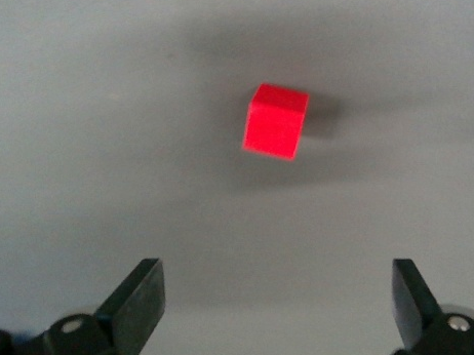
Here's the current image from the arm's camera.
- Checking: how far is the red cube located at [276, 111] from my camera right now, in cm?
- roughly 24.9 cm
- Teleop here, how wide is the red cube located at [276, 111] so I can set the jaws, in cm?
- roughly 3.6 cm
